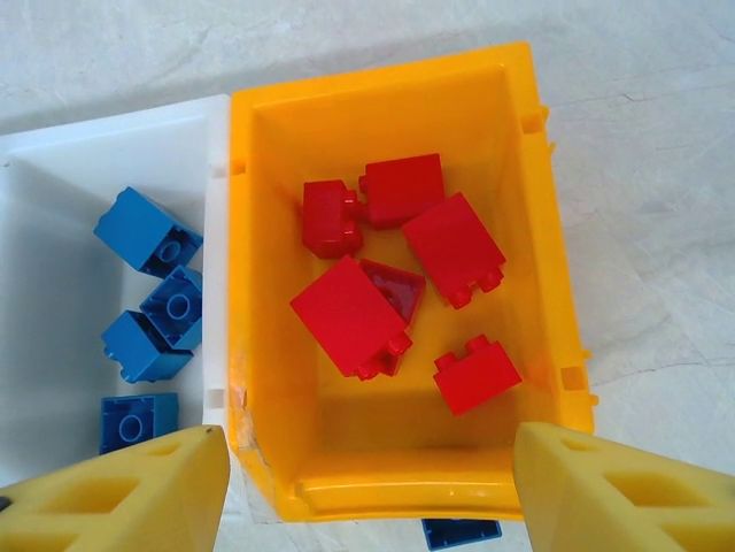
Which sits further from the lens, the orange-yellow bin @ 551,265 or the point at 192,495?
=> My answer is the orange-yellow bin @ 551,265.
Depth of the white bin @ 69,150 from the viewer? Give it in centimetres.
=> I'd say 20.8 centimetres.
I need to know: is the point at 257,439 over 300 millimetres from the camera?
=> No
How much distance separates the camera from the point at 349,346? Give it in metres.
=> Its depth is about 0.177 metres.
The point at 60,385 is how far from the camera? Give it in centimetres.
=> Estimated at 22.1 centimetres.
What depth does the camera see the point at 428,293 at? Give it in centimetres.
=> 23.0 centimetres from the camera.
